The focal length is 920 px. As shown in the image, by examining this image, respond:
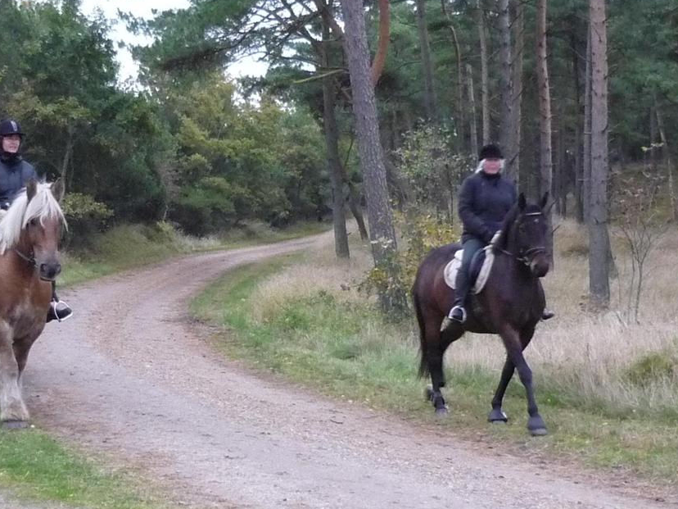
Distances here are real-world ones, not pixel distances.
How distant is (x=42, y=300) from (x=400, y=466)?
4.07 m

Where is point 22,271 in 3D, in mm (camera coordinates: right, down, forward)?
(-3189, 173, 9102)

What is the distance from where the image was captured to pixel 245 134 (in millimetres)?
53840

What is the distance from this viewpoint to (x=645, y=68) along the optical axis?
36.4 meters

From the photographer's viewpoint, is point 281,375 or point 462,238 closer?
point 462,238

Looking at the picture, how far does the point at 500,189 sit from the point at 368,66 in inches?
256

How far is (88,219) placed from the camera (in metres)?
32.9

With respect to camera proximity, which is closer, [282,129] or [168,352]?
[168,352]

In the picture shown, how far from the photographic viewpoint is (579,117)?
138ft

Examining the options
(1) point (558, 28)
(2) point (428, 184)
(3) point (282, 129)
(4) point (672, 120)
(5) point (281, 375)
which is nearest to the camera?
(5) point (281, 375)

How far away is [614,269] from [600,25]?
1023 cm

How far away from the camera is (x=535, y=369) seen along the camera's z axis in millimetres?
11198

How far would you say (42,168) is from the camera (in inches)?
1243

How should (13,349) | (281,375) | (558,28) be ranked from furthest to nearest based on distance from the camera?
(558,28) → (281,375) → (13,349)

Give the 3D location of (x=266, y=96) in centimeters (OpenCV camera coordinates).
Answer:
(-262, -571, 3308)

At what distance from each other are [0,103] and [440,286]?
23016mm

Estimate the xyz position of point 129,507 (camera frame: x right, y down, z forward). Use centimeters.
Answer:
(-144, 175, 626)

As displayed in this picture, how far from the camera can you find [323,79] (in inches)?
1115

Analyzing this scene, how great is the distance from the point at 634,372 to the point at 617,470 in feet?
8.81

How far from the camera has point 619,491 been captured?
23.8ft

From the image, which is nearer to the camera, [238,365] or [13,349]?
[13,349]

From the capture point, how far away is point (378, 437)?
29.7ft

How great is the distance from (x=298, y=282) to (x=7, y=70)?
1552cm
